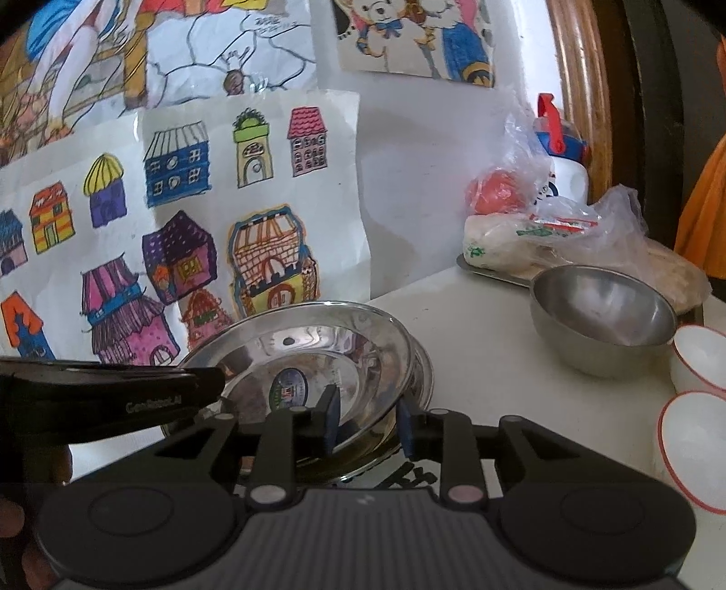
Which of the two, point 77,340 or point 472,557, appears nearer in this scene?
point 472,557

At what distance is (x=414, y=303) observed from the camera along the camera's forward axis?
1.136 ft

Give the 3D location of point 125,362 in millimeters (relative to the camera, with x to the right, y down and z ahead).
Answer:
(-215, 42, 240)

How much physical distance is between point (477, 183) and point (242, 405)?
36.7cm

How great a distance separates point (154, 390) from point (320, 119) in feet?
0.873

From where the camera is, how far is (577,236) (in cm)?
28.8

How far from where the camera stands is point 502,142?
0.370 m

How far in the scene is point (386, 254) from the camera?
369mm

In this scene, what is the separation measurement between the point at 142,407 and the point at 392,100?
13.67 inches

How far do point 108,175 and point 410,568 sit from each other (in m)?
0.288

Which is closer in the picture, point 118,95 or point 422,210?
point 118,95

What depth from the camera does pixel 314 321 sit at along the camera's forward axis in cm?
22.1

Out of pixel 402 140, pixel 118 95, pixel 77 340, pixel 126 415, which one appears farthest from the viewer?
pixel 402 140

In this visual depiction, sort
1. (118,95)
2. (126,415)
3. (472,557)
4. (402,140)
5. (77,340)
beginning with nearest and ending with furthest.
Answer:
(472,557) → (126,415) → (118,95) → (77,340) → (402,140)

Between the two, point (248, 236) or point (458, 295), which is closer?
point (248, 236)

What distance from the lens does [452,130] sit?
14.13 inches

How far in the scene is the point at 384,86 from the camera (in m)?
0.290

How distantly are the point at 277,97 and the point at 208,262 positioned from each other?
156 millimetres

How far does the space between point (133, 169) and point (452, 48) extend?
1.253 ft

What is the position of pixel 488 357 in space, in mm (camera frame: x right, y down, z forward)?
(96, 33, 255)

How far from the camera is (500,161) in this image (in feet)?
1.209

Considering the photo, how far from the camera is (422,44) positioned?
291 mm

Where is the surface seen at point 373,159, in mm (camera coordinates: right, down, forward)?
(6, -160, 318)
